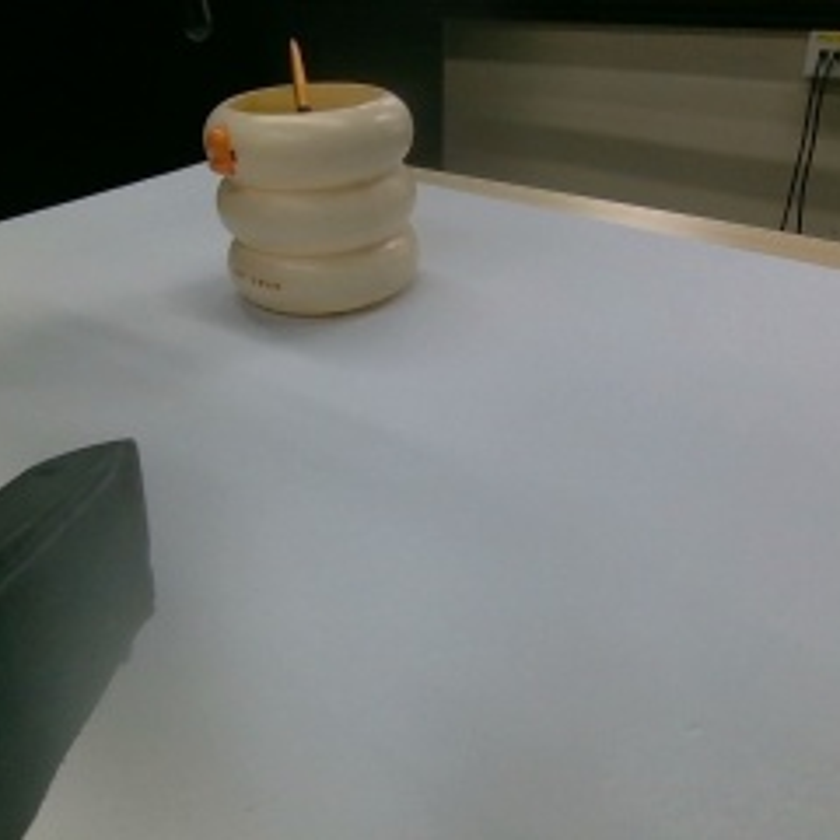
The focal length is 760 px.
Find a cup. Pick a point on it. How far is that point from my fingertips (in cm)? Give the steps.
Where the fingertips would meet: pixel (500, 463), depth ~ 11.2 cm
Cup: pixel (313, 201), depth ~ 35.5 cm
Forward = object depth - fingertip depth = 35.5 - 11.2 = 24.3 cm
Right of the fingertips ~ -6.8 cm
Down from the fingertips ~ -10.8 cm
Straight-line distance = sqrt(forward**2 + right**2 + down**2) = sqrt(24.3**2 + (-6.8)**2 + (-10.8)**2) = 27.4 cm
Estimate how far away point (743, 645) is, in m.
0.206
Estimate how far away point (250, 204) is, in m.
0.362
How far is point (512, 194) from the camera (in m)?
0.615
